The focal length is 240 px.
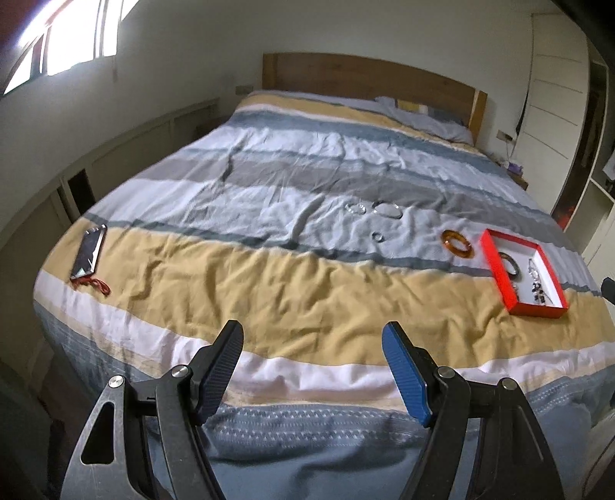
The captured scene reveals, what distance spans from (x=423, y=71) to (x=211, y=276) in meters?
2.012

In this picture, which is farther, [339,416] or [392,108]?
[392,108]

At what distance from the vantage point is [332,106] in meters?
1.277

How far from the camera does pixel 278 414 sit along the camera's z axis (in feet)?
0.628

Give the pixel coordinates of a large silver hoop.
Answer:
(388, 210)

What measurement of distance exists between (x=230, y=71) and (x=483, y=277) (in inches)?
89.37

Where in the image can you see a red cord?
(102,286)

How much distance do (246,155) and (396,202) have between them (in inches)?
18.91

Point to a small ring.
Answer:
[379, 237]

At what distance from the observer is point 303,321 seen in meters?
0.290

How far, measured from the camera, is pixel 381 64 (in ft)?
4.178

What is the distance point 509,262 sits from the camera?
40.4cm

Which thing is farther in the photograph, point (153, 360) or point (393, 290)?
point (393, 290)

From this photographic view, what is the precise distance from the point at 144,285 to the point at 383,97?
1.897 m

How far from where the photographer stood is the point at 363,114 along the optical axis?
1260mm

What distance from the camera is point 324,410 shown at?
0.195 metres

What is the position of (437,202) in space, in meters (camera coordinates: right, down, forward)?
(0.326, -0.155, 0.546)

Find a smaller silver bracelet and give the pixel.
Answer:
[356,208]

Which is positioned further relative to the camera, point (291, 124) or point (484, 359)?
point (291, 124)

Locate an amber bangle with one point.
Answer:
(457,245)

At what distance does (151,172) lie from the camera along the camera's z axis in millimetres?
577

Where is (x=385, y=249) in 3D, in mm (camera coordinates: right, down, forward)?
(127, -22, 398)
